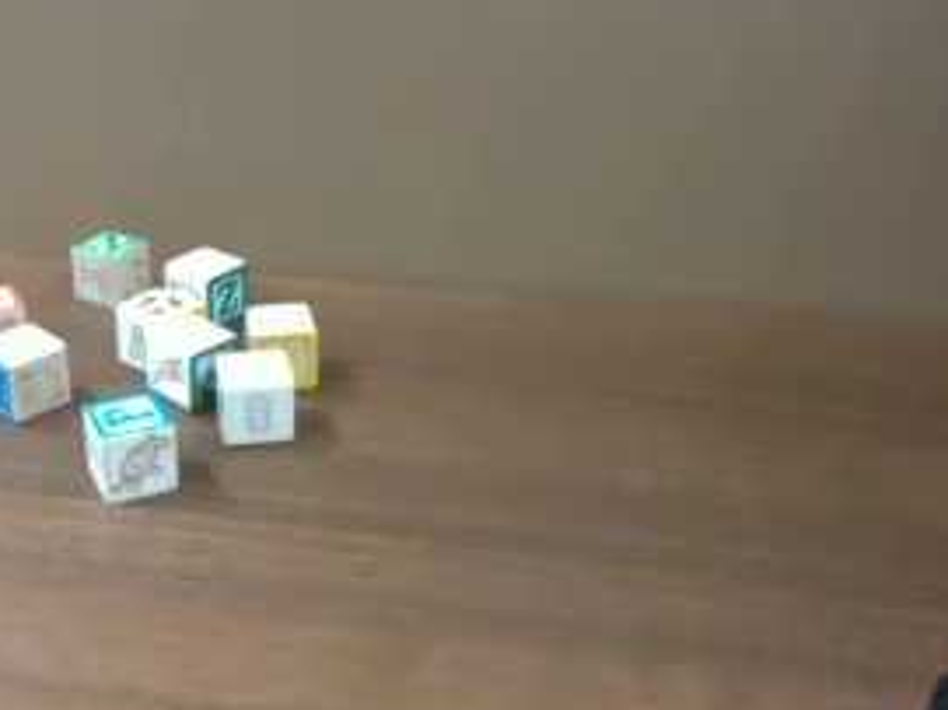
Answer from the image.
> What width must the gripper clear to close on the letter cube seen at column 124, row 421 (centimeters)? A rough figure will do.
3 centimeters, roughly.
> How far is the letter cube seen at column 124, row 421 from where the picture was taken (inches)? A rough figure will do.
17 inches from the camera.
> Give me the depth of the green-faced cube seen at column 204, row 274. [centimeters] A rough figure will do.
The depth is 55 centimeters.
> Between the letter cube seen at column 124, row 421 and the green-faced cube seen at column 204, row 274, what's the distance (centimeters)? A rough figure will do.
approx 14 centimeters
